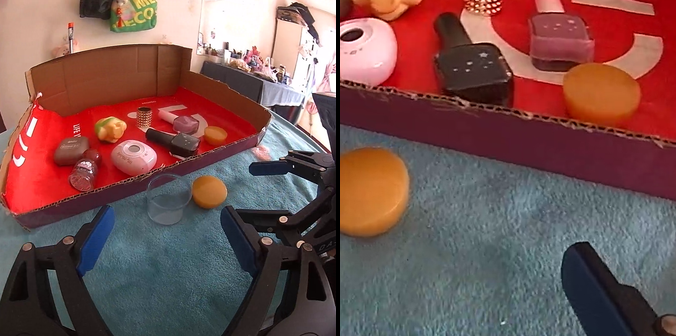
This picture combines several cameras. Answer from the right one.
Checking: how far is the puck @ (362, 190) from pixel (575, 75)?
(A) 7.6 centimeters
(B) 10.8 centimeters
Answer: (B)
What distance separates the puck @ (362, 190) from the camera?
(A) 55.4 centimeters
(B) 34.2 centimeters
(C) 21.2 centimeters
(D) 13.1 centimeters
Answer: (D)
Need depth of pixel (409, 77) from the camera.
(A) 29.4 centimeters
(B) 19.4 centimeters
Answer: (B)
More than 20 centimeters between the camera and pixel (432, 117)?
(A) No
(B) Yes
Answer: (A)
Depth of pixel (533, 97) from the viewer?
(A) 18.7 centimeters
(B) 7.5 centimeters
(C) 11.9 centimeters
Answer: (A)
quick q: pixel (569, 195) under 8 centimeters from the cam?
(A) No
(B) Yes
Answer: (A)
